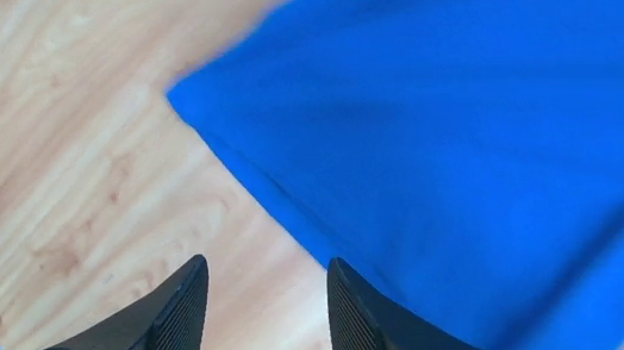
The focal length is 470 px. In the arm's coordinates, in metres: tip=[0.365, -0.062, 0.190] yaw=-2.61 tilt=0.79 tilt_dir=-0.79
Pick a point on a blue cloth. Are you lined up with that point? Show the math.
Blue cloth: at (432, 117)
Where the gripper would land if lowered vertically: (331, 213)
Offset right in the image ~ 0.065 m
Offset up in the image ~ 0.065 m
Image right, in the arm's axes = (cos(yaw), sin(yaw)) = (cos(-2.61), sin(-2.61)) = (-0.862, -0.507)
Image up, in the arm's axes = (-sin(yaw), cos(yaw)) = (0.507, -0.862)
Move = offset right * image right + offset up * image up = 0.065 * (-0.862, -0.507) + 0.065 * (0.507, -0.862) = (-0.023, -0.089) m
Goal = tip + move = (0.365, -0.062) + (-0.023, -0.089) = (0.342, -0.151) m
Length of the move = sqrt((-0.023)**2 + (-0.089)**2) = 0.092 m
Lined up (within 0.02 m)? 0.092 >= 0.02, so no
